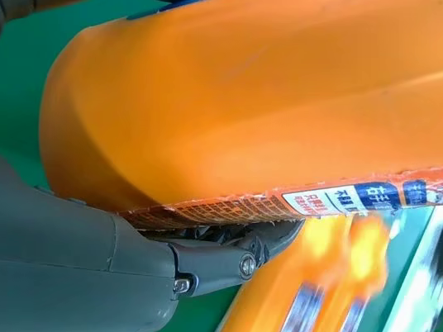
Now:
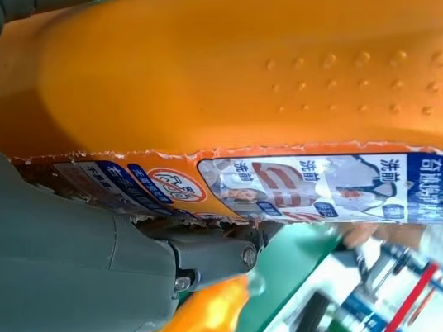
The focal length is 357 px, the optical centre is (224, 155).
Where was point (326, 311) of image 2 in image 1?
out of view
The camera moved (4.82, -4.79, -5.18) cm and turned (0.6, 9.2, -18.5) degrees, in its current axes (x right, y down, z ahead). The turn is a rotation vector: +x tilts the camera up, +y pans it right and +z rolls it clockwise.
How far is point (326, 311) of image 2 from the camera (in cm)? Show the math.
Match in image 1: out of view, so can't triangulate
Depth: about 96.8 cm
